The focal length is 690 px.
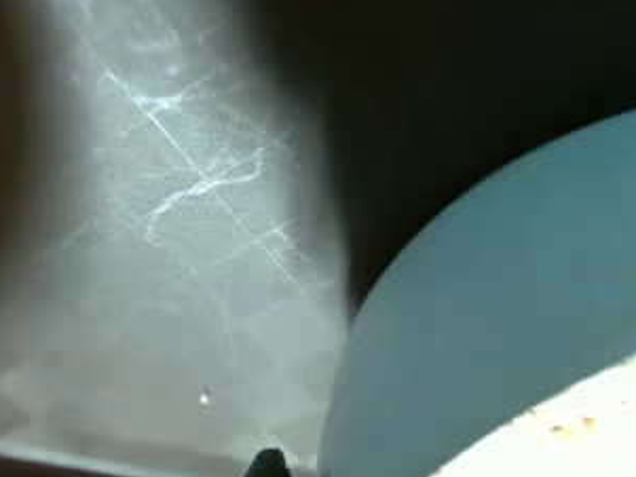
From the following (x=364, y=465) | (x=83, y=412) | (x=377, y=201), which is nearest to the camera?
(x=364, y=465)

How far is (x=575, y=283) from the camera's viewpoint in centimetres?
6.7

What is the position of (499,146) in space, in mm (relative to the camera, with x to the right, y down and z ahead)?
(25, -12, 95)

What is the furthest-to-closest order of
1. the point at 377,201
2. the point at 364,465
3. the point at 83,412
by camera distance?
the point at 83,412, the point at 377,201, the point at 364,465

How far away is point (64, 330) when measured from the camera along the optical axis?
118 mm

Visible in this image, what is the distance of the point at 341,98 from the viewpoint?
91 millimetres

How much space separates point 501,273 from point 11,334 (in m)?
0.087

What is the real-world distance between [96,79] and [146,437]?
7.6 centimetres

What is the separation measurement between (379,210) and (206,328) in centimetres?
3.8

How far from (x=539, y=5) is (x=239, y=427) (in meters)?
0.091

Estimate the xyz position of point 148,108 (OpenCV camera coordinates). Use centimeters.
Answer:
(-2.3, -1.8, 9.3)

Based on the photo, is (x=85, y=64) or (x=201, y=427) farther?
(x=201, y=427)

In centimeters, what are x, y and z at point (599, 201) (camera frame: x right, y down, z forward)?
(3.0, -0.4, 7.5)

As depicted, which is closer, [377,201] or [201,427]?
[377,201]

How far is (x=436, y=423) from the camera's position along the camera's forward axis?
0.219ft

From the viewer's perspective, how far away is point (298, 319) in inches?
4.52

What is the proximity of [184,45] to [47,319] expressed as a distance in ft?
0.187

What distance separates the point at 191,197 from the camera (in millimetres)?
101

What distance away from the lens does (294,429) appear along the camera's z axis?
0.132 meters

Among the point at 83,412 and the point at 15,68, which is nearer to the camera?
the point at 15,68

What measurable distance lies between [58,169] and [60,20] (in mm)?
23

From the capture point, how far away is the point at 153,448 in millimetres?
138

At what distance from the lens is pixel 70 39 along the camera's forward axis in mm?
87
